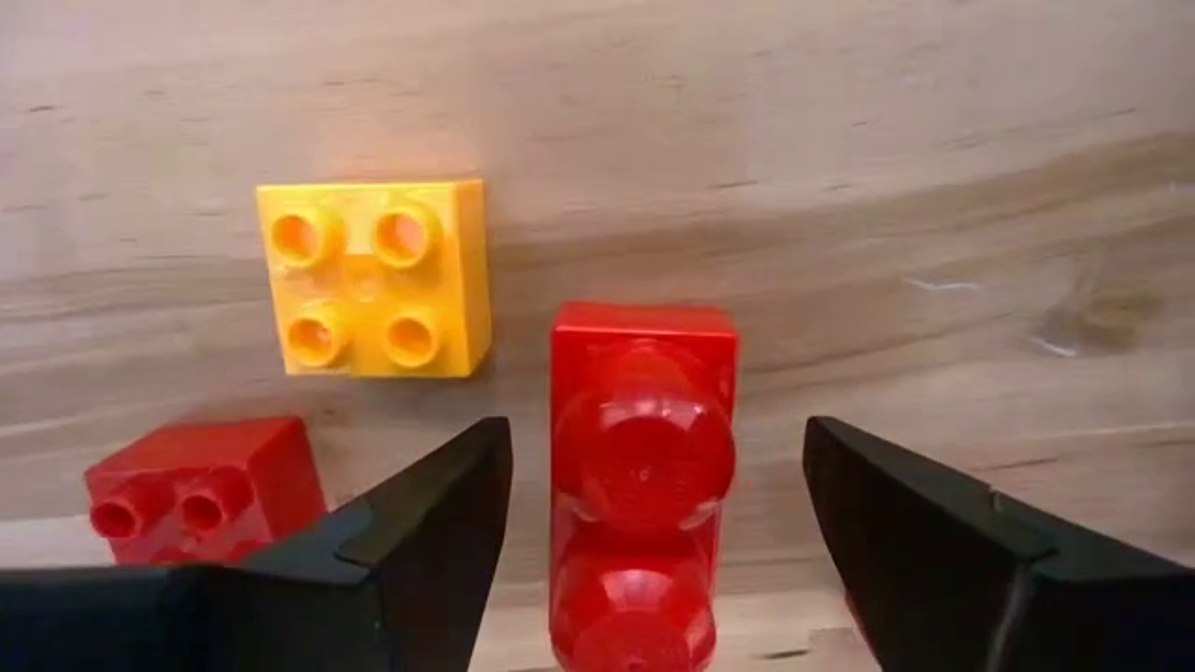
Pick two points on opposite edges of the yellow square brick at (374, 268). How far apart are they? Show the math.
Physical size ≈ 3.1 cm
Edges: (372, 184), (377, 378)
Size in the image = √((377 - 372)² + (378 - 184)²) = 194 px
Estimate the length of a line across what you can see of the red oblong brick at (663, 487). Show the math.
Physical size ≈ 2.6 cm
Edges: (552, 486), (729, 488)
Size in the image = √((729 - 552)² + (488 - 486)²) = 177 px
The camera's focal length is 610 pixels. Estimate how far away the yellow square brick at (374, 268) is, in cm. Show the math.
Depth = focal length × physical size / size in the image = 610 × 3.1 / 194 = 9.7 cm
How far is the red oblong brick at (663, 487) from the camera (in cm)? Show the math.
Depth = focal length × physical size / size in the image = 610 × 2.6 / 177 = 9.0 cm
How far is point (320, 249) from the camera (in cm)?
9.1
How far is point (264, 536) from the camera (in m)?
0.113
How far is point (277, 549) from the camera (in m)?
0.062
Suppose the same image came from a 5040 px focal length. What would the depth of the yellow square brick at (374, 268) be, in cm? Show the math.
Depth = focal length × physical size / size in the image = 5040 × 3.1 / 194 = 80.5 cm
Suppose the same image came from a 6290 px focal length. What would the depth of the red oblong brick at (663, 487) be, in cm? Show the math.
Depth = focal length × physical size / size in the image = 6290 × 2.6 / 177 = 92.4 cm
